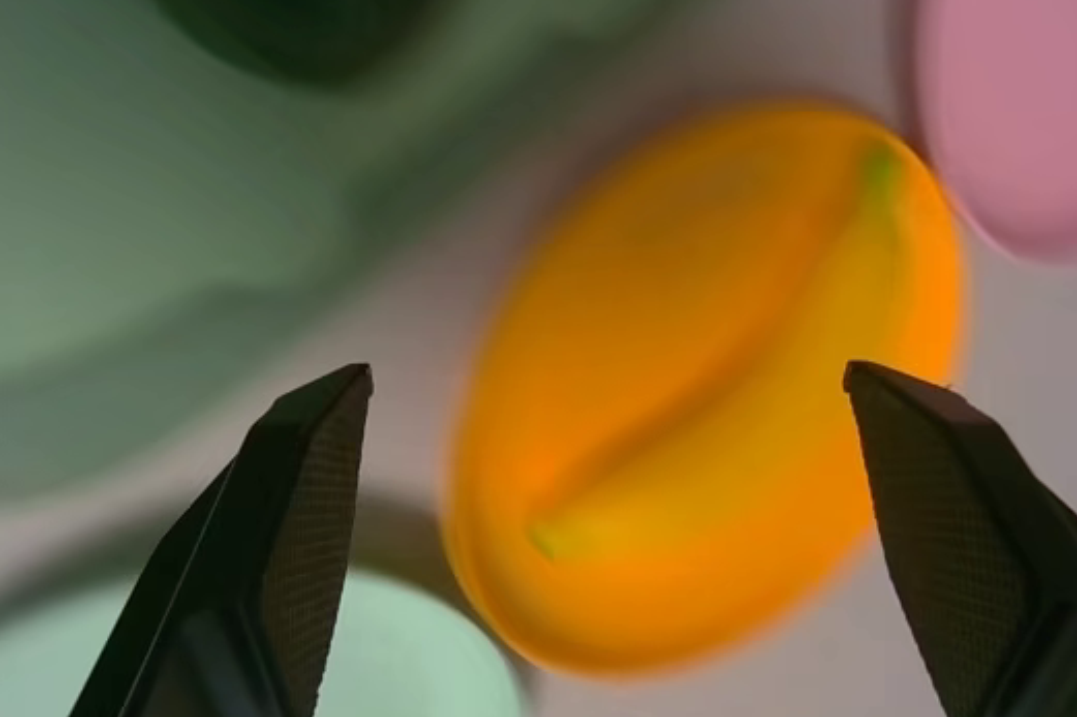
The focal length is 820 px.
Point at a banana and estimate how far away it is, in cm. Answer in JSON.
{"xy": [708, 468], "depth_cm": 27.2}
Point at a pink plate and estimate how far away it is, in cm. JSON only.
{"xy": [1065, 11], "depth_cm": 25.9}
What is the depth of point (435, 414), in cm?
22.1
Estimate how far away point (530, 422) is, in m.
0.234
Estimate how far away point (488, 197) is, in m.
0.203
